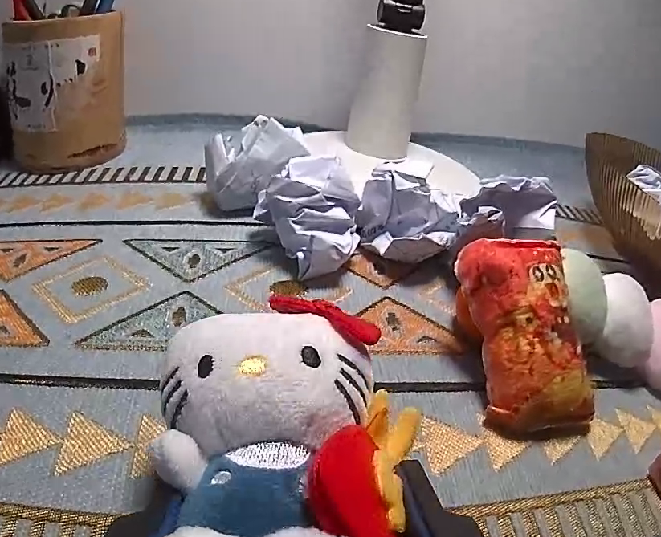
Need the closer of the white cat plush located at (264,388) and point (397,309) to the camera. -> Between the white cat plush located at (264,388) and point (397,309), the lens is nearest to the white cat plush located at (264,388).
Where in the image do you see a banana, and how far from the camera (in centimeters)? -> I can't spot any banana.
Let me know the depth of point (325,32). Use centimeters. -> The depth of point (325,32) is 39.2 centimeters.
